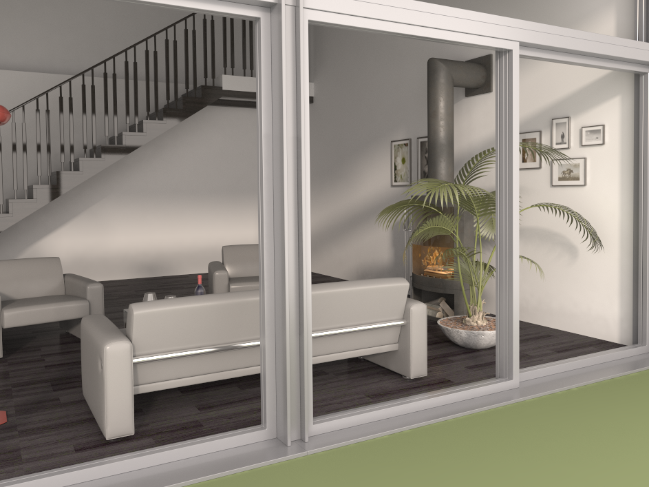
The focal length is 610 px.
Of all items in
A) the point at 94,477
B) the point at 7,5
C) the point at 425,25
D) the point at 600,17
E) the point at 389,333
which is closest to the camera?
the point at 94,477

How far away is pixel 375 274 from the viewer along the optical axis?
324 inches

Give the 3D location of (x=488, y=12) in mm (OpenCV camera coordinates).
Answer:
(1684, -2369, 6144)

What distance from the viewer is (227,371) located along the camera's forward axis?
11.9 ft

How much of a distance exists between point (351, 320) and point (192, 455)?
135 cm

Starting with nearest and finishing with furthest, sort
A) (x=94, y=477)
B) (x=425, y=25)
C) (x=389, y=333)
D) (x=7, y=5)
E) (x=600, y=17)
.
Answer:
1. (x=94, y=477)
2. (x=425, y=25)
3. (x=389, y=333)
4. (x=600, y=17)
5. (x=7, y=5)

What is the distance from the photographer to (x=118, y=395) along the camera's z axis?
319 cm

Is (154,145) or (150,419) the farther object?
(154,145)

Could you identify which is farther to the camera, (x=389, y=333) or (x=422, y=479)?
(x=389, y=333)

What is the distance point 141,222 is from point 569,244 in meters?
6.33

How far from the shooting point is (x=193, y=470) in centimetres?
286

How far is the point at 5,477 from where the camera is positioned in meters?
2.87

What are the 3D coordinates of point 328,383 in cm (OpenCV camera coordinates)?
(3, 94, 416)

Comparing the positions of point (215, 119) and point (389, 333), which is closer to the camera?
point (389, 333)

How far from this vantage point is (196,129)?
31.6 ft

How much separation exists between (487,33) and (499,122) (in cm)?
57

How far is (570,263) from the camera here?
18.0 ft

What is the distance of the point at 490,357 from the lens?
4.75 m

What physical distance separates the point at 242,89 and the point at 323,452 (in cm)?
681

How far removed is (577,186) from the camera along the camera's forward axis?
17.5 ft

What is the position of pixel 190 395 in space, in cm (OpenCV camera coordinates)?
(-86, 97, 397)

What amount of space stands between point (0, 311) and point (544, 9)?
17.5 feet

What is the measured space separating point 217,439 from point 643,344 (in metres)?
3.44
